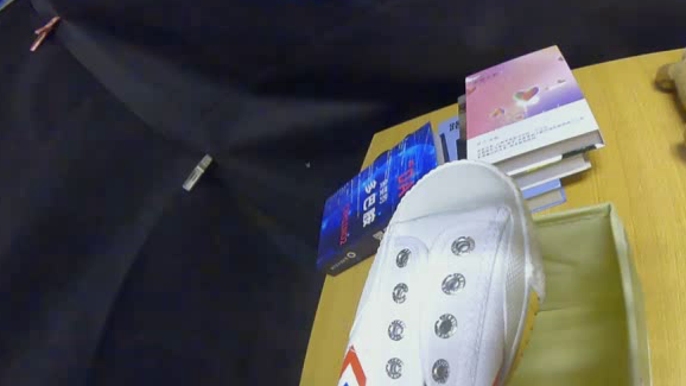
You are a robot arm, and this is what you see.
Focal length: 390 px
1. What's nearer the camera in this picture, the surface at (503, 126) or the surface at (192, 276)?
surface at (503, 126)
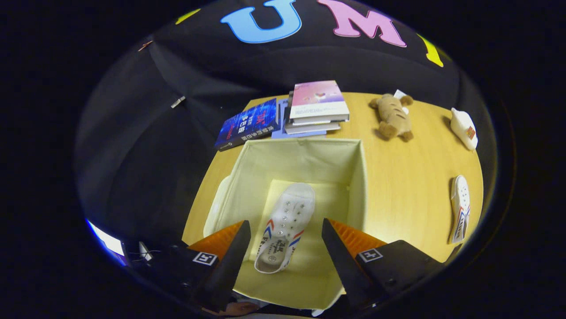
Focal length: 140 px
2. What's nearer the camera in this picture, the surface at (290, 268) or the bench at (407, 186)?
surface at (290, 268)
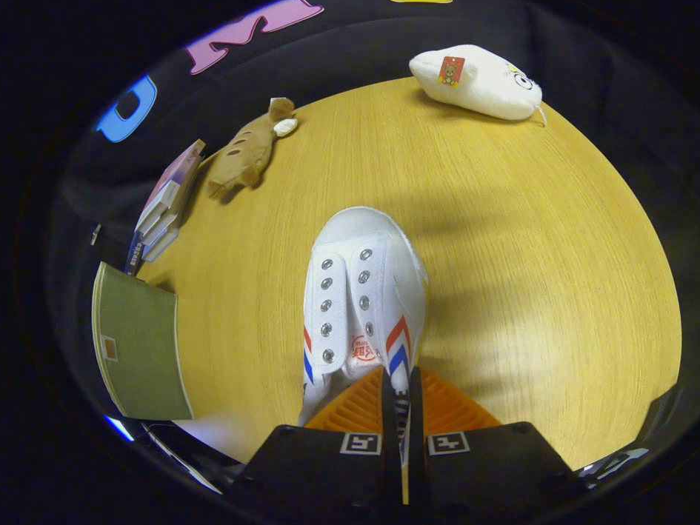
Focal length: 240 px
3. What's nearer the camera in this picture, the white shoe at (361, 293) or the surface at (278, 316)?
white shoe at (361, 293)
